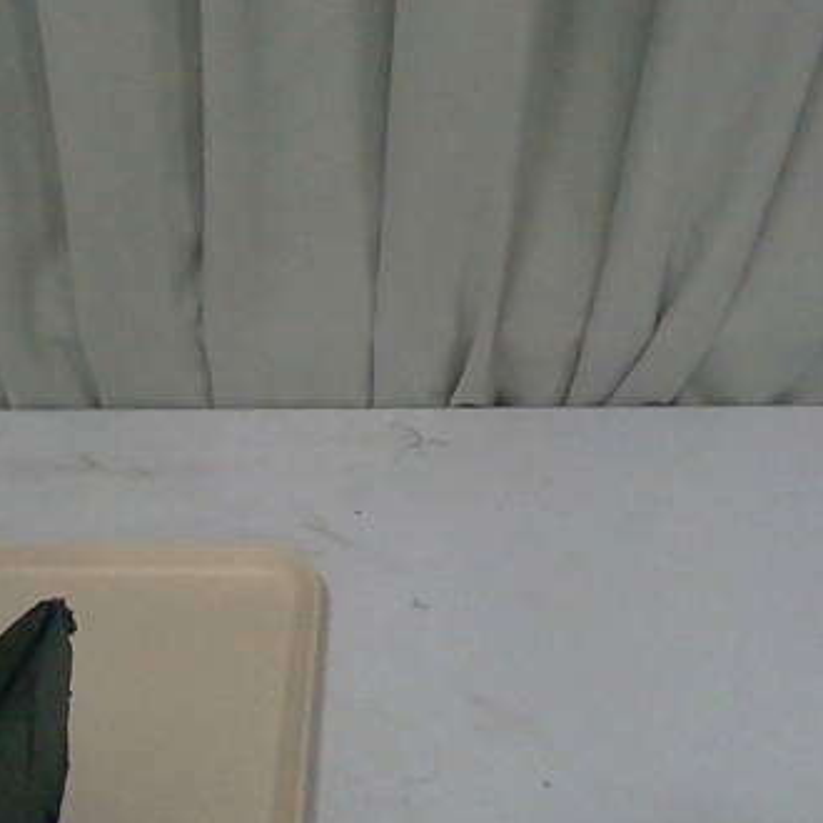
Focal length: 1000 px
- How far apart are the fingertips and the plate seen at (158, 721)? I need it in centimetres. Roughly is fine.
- 35 cm away.
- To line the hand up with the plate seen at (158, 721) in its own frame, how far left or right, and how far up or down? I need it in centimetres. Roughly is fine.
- You'd move 9 cm to the left and 26 cm down.
